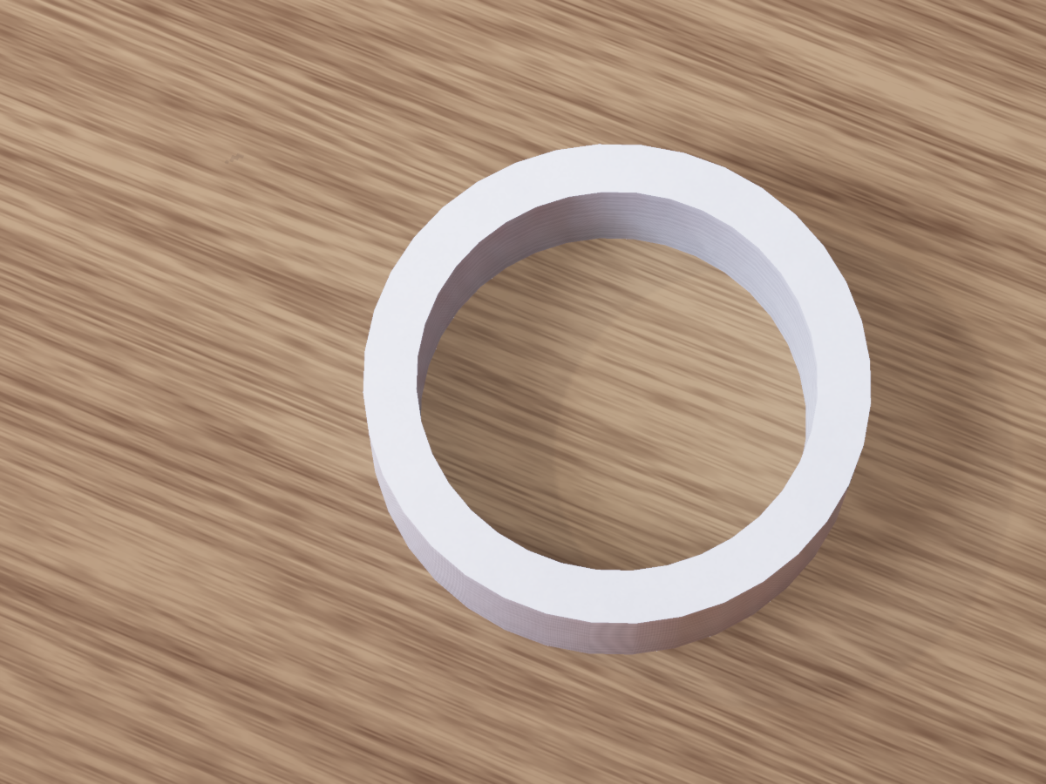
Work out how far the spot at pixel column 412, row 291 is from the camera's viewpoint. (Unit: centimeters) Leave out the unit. 56.4
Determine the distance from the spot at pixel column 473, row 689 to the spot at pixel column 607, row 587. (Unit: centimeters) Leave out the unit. 3.7
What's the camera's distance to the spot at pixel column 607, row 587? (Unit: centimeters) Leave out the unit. 54.5
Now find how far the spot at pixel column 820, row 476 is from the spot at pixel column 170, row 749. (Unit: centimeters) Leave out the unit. 13.3
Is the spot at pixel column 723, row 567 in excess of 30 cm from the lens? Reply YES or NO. YES
